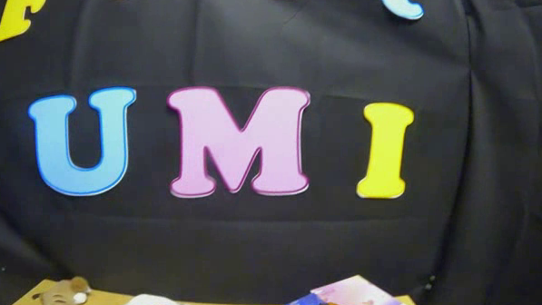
### From where this photo was taken, how far away is point (141,300)? Reply in plain English.
The distance from the camera to point (141,300) is 51.1 centimetres.

### From where this photo was taken, how far away is point (215,23)? Reply in plain English.
The distance from the camera to point (215,23) is 71.7 centimetres.

### From where this photo was taken, how far away is point (162,168)? Reply in plain English.
The distance from the camera to point (162,168) is 72.7 centimetres.

### From where this photo was taken, how far away is point (277,93)? Reply in plain English.
The distance from the camera to point (277,93) is 74.9 centimetres.

### From where this photo was taken, how far away is point (340,91)? Reply in plain English.
The distance from the camera to point (340,91) is 77.0 centimetres.

